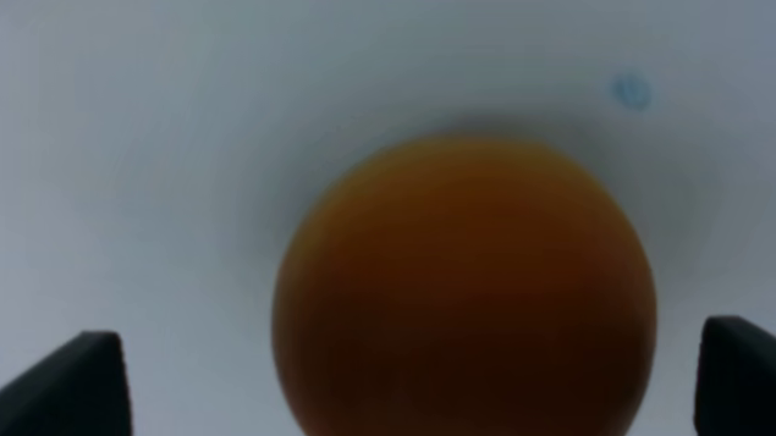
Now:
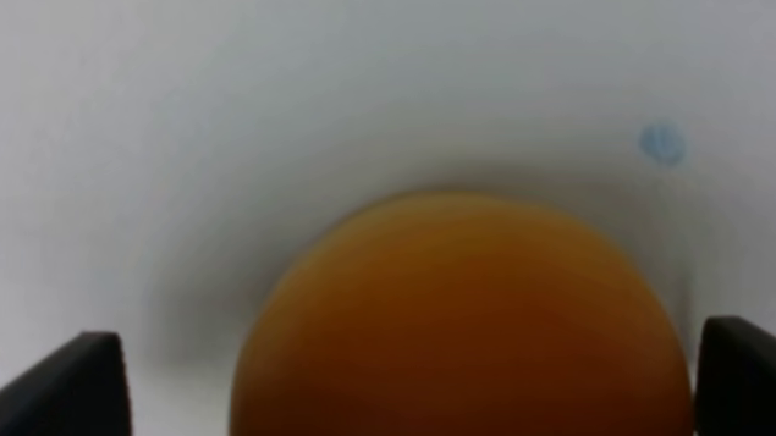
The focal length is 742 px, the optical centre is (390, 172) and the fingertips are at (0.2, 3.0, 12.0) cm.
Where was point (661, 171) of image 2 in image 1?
[632, 115]
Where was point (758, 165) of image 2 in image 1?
[716, 107]
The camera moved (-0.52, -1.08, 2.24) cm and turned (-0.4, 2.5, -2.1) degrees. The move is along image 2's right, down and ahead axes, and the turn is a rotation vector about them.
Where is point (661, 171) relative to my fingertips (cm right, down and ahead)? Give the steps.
In image 1: (632, 115)
Lens distortion: small
With the camera's turn undone = (632, 115) rotated by (0.4, -2.5, 2.1) degrees = (599, 119)
Disparity in x = 599 - 661 = -62 px
Pixels from centre = 599 - 390 = 209 px
Depth = (focal length * move right - pixels from centre * move ahead) / disparity = (742 * (-0.52) - 209 * 2.24) / (-62) = (-385.84 - 468.16) / (-62) = -854 / (-62) = 13.8 cm
Right of the camera = (x - centre x) * depth / focal length = (661 - 390) * 13.8 / 742 = 5.0 cm
Down from the camera = (y - centre y) * depth / focal length = (171 - 172) * 13.8 / 742 = 0.0 cm
Offset = (right, down, depth) - fingertips = (5.0, 0.0, 13.8) - (0.2, 3.0, 12.0) = (4.8, -3.0, 1.8) cm
Between the fingers? no
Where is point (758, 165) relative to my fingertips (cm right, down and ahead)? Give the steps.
In image 1: (716, 107)
Lens distortion: small
With the camera's turn undone = (716, 107) rotated by (0.4, -2.5, 2.1) degrees = (680, 114)
Disparity in x = 680 - 758 = -78 px
Pixels from centre = 680 - 390 = 290 px
Depth = (focal length * move right - pixels from centre * move ahead) / disparity = (742 * (-0.52) - 290 * 2.24) / (-78) = (-385.84 - 649.6) / (-78) = -1035.44 / (-78) = 13.3 cm
Right of the camera = (x - centre x) * depth / focal length = (758 - 390) * 13.3 / 742 = 6.6 cm
Down from the camera = (y - centre y) * depth / focal length = (165 - 172) * 13.3 / 742 = -0.1 cm
Offset = (right, down, depth) - fingertips = (6.6, -0.1, 13.3) - (0.2, 3.0, 12.0) = (6.4, -3.1, 1.3) cm
Between the fingers? no
